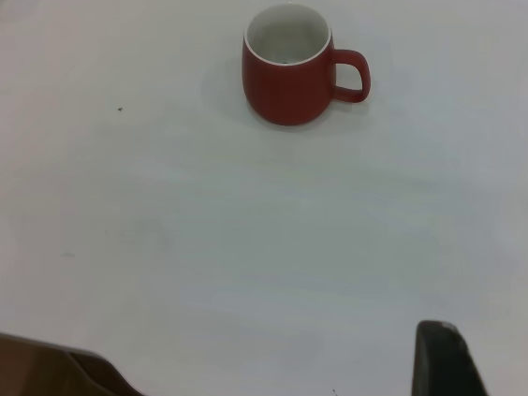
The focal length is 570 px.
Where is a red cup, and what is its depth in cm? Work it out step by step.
Location: (304, 62)
Endpoints: (278, 5), (319, 114)
Apparent span = √((319 - 278)² + (114 - 5)²) = 116 px
Physical span ≈ 11.0 cm
Depth = focal length × physical span / apparent span = 570 × 11.0 / 116 = 54.1 cm
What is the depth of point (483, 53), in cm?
61.4
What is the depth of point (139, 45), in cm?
63.5
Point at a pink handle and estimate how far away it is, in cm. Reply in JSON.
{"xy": [354, 59], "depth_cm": 53.5}
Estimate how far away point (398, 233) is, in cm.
51.5
